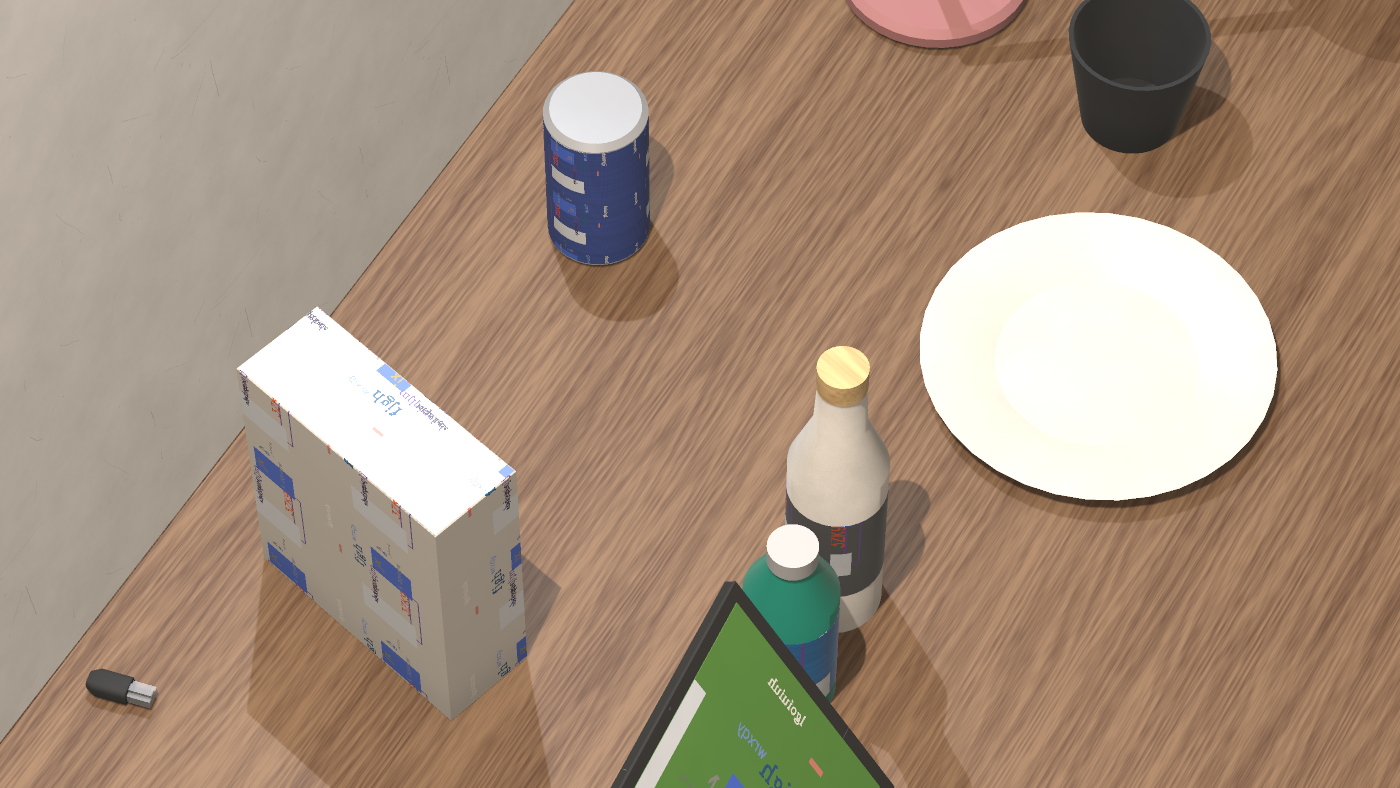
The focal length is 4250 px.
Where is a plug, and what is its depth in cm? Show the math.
Location: (120, 688)
Edge pixels: (87, 679), (154, 698)
Apparent size = sqrt((154 - 87)^2 + (698 - 679)^2) = 70 px
Actual size ≈ 4.2 cm
Depth = focal length * actual size / apparent size = 4250 * 4.2 / 70 = 255.0 cm
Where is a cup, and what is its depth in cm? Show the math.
Location: (1136, 68)
Edge pixels: (1075, 77), (1198, 77)
Apparent size = 1198 - 1075 = 123 px
Actual size ≈ 7.9 cm
Depth = focal length * actual size / apparent size = 4250 * 7.9 / 123 = 273.0 cm
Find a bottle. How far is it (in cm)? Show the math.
Location: (843, 483)
Edge pixels: (786, 487), (887, 491)
Apparent size = sqrt((887 - 786)^2 + (491 - 487)^2) = 101 px
Actual size ≈ 5.9 cm
Depth = focal length * actual size / apparent size = 4250 * 5.9 / 101 = 248.3 cm
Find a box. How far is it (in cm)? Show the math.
Location: (385, 511)
Edge pixels: (238, 382), (525, 632)
Apparent size = sqrt((525 - 238)^2 + (632 - 382)^2) = 381 px
Actual size ≈ 23.2 cm
Depth = focal length * actual size / apparent size = 4250 * 23.2 / 381 = 258.8 cm
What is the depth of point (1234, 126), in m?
2.80
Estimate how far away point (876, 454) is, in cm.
245.3
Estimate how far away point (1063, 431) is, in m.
2.65
